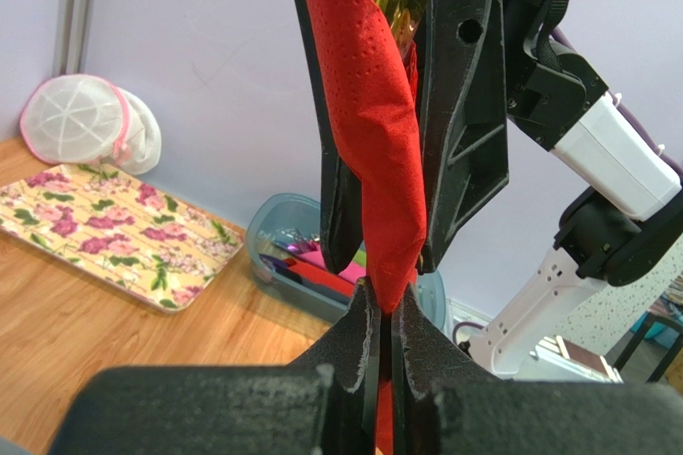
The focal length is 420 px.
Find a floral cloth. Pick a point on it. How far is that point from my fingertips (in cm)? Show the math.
Where the fingertips would meet: pixel (387, 291), depth ≈ 14.9 cm
Floral cloth: pixel (110, 224), depth ≈ 62.7 cm
Ahead = object depth - fingertip depth = 62.7 - 14.9 = 47.8 cm
Right of the fingertips ≈ -41.7 cm
Down from the fingertips ≈ -3.8 cm
Straight-line distance = √(ahead² + right² + down²) = √(47.8² + (-41.7)² + (-3.8)²) = 63.5 cm
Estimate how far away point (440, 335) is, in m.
0.094
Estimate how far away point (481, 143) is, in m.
0.174
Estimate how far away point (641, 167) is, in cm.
37.1
